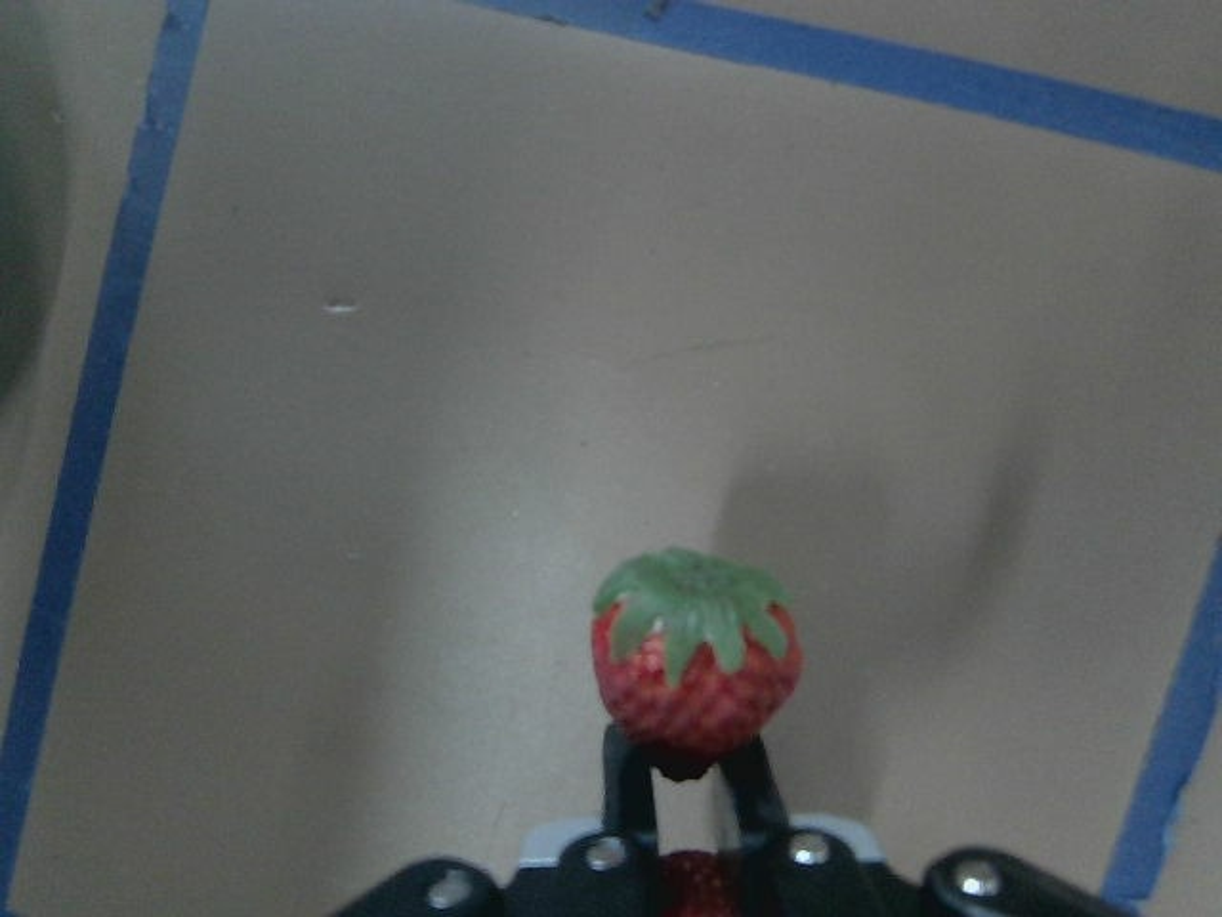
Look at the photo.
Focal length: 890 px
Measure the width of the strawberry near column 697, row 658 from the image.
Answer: A gripper closing on the strawberry near column 697, row 658 needs an opening of about 3.3 centimeters.
